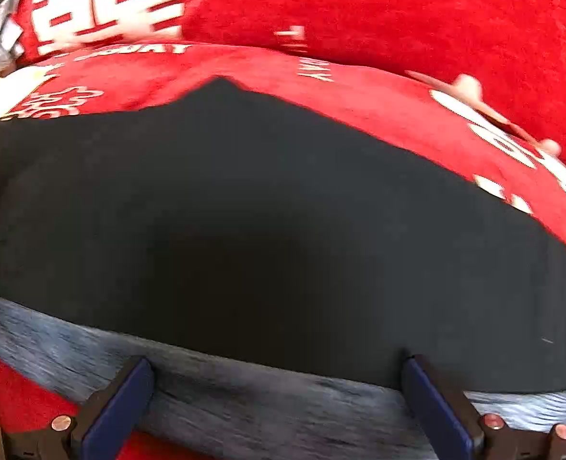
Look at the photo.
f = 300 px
The z-distance from the camera to the grey strip @ (275, 408) is 3.6 inches.
In this image, the depth of the surface at (381, 341) is roughly 4.0 inches.
The camera is separated from the surface at (475, 288) by 4.8 inches.
The distance between the lens and the surface at (515, 273) is 5.2 inches.
Seen from the camera, the surface at (338, 340) lies at a depth of 4.0 inches.
The distance from the camera to the surface at (454, 84) is 13.1 inches.
